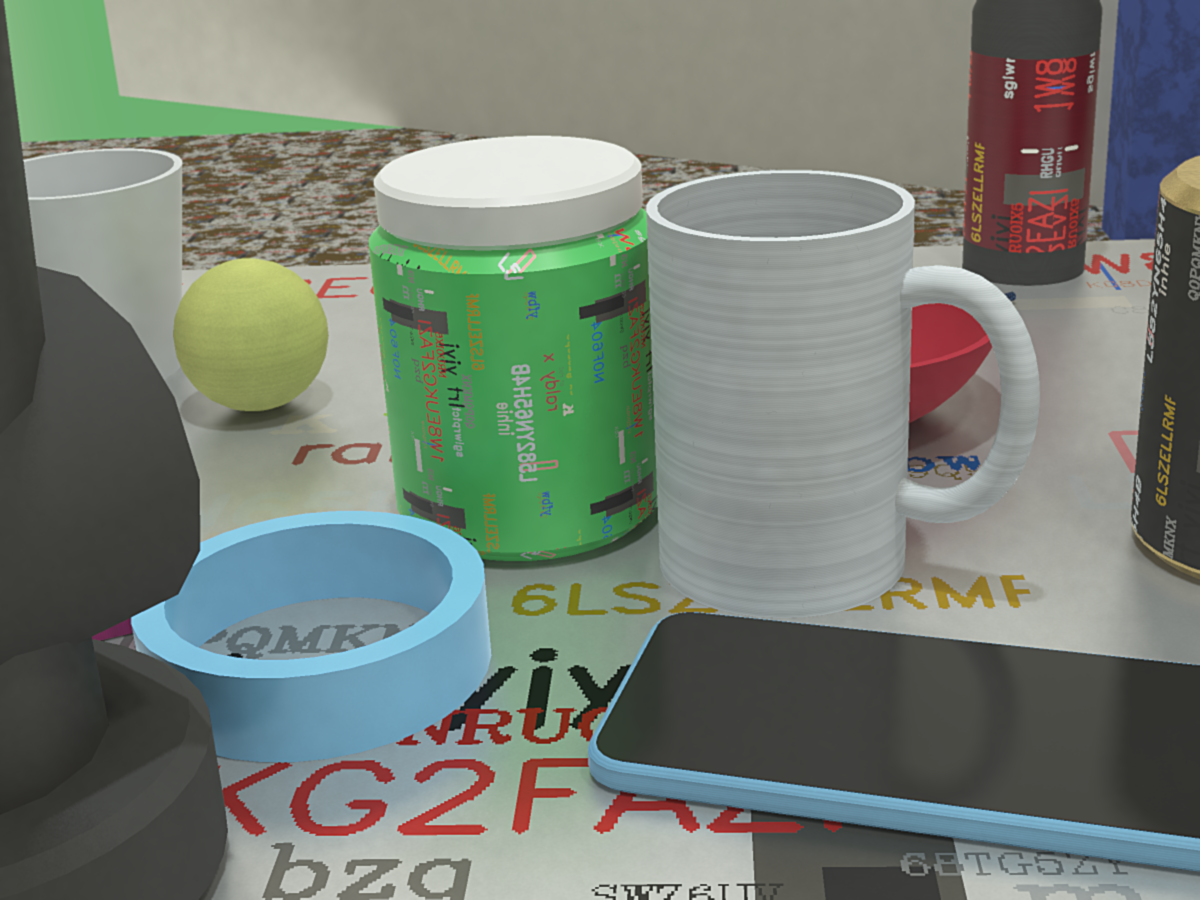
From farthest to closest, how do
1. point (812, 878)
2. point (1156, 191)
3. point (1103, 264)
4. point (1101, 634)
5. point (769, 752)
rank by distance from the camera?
point (1156, 191) > point (1103, 264) > point (1101, 634) > point (769, 752) > point (812, 878)

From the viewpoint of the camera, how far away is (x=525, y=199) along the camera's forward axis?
0.455m

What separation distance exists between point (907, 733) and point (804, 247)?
0.123 metres

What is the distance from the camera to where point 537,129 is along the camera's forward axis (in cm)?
472.8

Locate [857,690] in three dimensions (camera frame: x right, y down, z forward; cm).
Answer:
(6.4, 5.9, 40.9)

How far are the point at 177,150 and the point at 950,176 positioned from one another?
2.274 metres

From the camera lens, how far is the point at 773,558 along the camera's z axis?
453 millimetres

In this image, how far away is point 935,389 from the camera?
1.786 ft

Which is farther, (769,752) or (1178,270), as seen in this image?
(1178,270)

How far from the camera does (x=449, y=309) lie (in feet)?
1.526

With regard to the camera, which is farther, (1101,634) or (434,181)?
(434,181)

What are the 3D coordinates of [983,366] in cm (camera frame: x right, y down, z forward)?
(14.6, -3.2, 63.0)

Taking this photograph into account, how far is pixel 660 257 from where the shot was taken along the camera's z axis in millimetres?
441

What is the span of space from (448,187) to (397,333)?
0.150 ft

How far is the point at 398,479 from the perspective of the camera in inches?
20.11

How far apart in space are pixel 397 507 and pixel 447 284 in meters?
0.091

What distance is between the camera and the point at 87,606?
32.9cm
